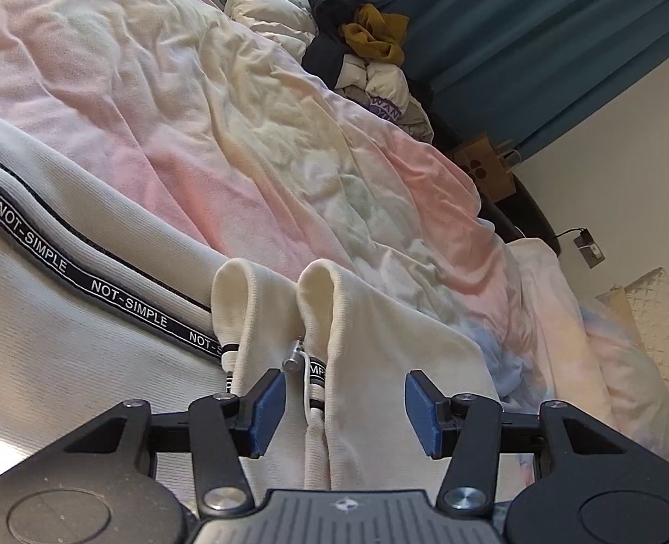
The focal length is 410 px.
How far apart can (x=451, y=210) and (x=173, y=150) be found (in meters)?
0.477

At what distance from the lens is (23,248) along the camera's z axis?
119mm

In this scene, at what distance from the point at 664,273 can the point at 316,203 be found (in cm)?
165.0

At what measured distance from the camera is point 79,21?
0.223 m

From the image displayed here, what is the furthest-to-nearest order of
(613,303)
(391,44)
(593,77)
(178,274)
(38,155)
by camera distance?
(593,77), (613,303), (391,44), (178,274), (38,155)

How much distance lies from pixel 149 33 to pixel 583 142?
2130 mm

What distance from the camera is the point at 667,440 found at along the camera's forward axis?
29.73 inches

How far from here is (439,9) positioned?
1.360m

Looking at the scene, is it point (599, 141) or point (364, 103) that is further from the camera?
point (599, 141)

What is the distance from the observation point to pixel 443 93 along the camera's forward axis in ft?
5.514

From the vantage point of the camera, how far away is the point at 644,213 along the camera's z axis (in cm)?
143.4

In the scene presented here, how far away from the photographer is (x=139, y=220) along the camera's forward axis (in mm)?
181

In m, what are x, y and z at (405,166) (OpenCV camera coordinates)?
(0.105, -0.157, 0.583)

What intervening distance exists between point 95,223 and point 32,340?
0.066m

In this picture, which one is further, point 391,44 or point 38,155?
point 391,44

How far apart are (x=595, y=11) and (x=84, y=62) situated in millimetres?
2092

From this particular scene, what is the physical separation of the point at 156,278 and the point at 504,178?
1751 mm

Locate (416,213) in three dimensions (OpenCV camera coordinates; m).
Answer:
(0.115, -0.082, 0.563)

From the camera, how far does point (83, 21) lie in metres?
0.225

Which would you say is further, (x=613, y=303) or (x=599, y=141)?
(x=599, y=141)

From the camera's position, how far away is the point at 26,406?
0.105 metres

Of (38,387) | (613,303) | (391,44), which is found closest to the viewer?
(38,387)

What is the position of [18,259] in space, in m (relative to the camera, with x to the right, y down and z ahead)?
(-0.116, -0.005, 0.117)
